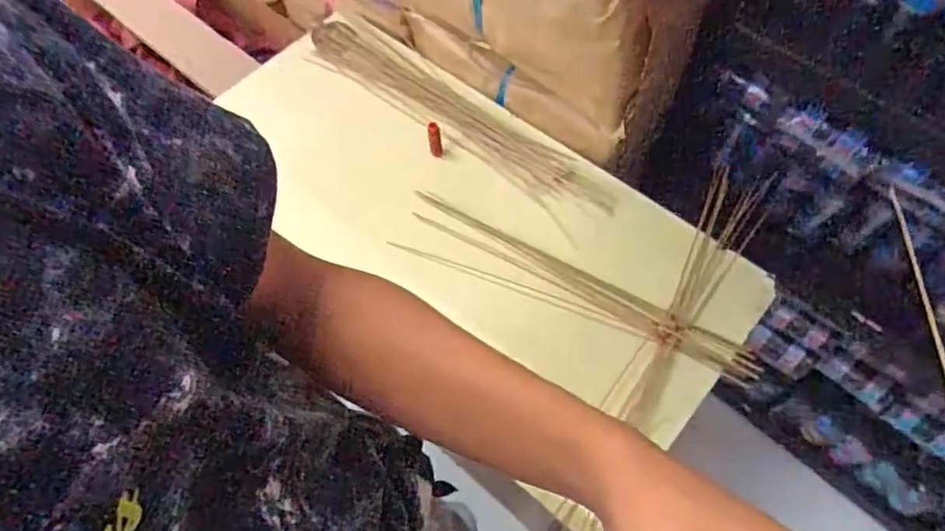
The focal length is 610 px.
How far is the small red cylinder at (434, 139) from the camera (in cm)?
84.0
